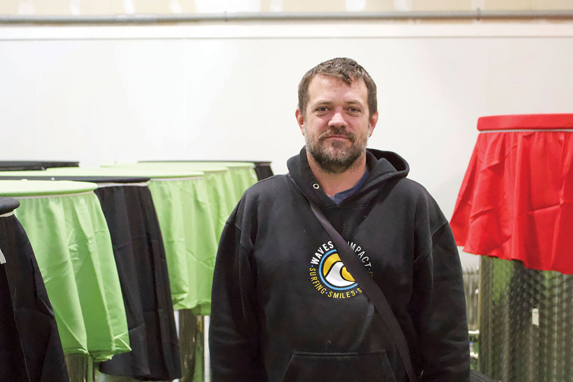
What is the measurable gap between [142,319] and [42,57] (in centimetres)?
278

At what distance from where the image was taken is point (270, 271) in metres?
1.33

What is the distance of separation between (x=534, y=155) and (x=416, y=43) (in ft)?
6.04

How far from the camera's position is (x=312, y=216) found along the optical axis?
1.35 meters

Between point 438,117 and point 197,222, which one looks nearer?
point 197,222

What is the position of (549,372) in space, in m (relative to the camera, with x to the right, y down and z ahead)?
(0.94, 0.65, 2.15)

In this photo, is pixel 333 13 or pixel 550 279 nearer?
pixel 550 279

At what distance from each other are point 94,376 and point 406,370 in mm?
1045

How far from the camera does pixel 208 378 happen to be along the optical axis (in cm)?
316

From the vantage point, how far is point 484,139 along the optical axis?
236 cm

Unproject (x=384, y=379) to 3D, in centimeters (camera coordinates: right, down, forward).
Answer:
(21, 40, 128)

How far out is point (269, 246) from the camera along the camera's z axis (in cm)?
135

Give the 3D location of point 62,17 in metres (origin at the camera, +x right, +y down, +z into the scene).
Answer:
(-1.48, -1.14, 4.03)

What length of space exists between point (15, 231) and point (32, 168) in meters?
1.81

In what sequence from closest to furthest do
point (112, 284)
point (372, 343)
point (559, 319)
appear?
point (372, 343), point (112, 284), point (559, 319)

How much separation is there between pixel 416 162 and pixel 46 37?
257 centimetres

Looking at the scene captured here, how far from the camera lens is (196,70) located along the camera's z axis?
156 inches

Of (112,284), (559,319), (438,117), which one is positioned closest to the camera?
(112,284)

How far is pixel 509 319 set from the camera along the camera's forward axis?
2307mm

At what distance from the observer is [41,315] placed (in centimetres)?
132

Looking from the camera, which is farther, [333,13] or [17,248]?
[333,13]

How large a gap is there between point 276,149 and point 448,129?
110 cm

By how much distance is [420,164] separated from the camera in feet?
12.5
